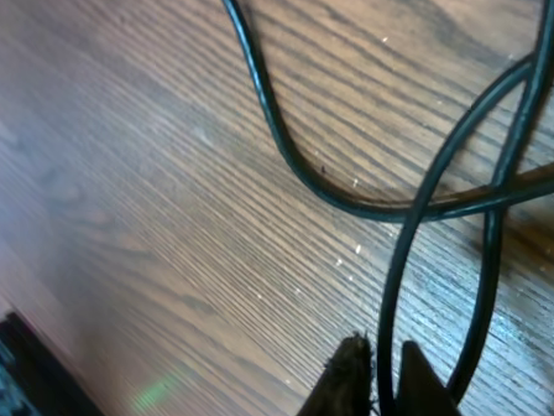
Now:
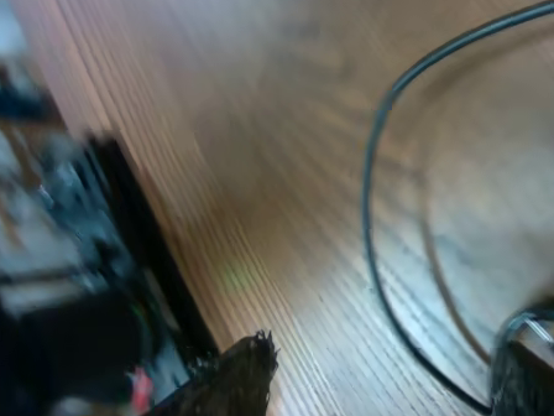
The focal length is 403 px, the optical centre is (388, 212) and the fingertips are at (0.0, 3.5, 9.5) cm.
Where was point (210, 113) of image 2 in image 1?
[45, 266]
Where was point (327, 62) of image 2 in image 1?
[71, 195]
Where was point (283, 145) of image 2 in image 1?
[87, 271]
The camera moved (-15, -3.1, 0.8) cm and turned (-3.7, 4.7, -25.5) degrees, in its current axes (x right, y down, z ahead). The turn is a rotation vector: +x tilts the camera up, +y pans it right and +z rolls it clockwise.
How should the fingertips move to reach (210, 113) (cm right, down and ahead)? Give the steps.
Match in image 1: (45, 266)
Lens distortion: small
Without the rotation = (45, 266) rotated by (3.7, -4.7, 25.5) degrees = (-1, 71)
Disparity in x = -1 − 210 = -211 px
Pixels from centre = -1 − 388 = -389 px
Depth = (focal length × move right − pixels from centre × move ahead) / disparity = (403 × (-15) − (-389) × 0.8) / (-211) = (-6045 − (-311.2)) / (-211) = -5733.8 / (-211) = 27.2 cm
Right of the camera = (x − centre x) × depth / focal length = (210 − 388) × 27.2 / 403 = -12.0 cm
Down from the camera = (y − centre y) × depth / focal length = (113 − 212) × 27.2 / 403 = -6.7 cm
From the fingertips = (right, down, depth) − fingertips = (-12.0, -6.7, 27.2) − (0.0, 3.5, 9.5) = (-12.0, -10.2, 17.7) cm
Between the fingers? no
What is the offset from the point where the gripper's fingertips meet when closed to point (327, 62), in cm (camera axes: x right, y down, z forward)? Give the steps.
Match in image 1: (71, 195)
Lens distortion: small
Without the rotation = (71, 195) rotated by (3.7, -4.7, 25.5) degrees = (57, 13)
Disparity in x = 57 − 327 = -270 px
Pixels from centre = 57 − 388 = -331 px
Depth = (focal length × move right − pixels from centre × move ahead) / disparity = (403 × (-15) − (-331) × 0.8) / (-270) = (-6045 − (-264.8)) / (-270) = -5780.2 / (-270) = 21.4 cm
Right of the camera = (x − centre x) × depth / focal length = (327 − 388) × 21.4 / 403 = -3.2 cm
Down from the camera = (y − centre y) × depth / focal length = (62 − 212) × 21.4 / 403 = -8.0 cm
From the fingertips = (right, down, depth) − fingertips = (-3.2, -8.0, 21.4) − (0.0, 3.5, 9.5) = (-3.2, -11.5, 11.9) cm
Between the fingers? no
